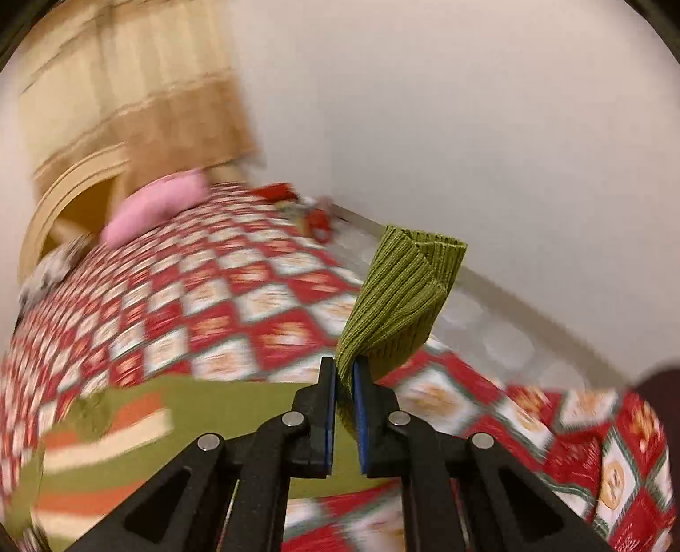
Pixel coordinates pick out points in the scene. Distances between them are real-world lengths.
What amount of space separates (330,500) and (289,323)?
0.260 metres

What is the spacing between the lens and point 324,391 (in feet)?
0.297

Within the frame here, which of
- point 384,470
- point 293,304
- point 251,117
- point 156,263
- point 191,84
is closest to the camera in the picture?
point 384,470

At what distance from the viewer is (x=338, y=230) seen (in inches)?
78.86

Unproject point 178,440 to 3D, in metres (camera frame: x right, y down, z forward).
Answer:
(-0.187, 0.184, 0.230)

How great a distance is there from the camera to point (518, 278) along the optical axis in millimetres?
955

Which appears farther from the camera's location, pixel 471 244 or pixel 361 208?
pixel 361 208

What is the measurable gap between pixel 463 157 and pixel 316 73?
1.164 metres

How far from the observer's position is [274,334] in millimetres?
376

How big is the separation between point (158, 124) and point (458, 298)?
189.6 cm

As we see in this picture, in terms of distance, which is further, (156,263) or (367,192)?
(367,192)

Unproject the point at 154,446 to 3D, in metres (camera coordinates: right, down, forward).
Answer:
(-0.226, 0.199, 0.223)

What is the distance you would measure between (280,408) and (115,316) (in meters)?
0.534

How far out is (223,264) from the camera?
58.4cm

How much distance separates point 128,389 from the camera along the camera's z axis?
1.011ft

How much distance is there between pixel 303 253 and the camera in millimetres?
600

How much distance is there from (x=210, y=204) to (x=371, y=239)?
3.544 ft

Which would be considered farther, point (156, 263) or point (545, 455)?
point (156, 263)

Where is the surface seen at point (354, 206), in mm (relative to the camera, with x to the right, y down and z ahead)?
(101, -476, 1822)

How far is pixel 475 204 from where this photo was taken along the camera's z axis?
1.006 meters

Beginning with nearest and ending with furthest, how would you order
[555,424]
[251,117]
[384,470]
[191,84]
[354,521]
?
[384,470] < [354,521] < [555,424] < [191,84] < [251,117]

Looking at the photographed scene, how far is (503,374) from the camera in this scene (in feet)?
2.857

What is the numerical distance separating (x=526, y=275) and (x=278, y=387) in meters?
1.036
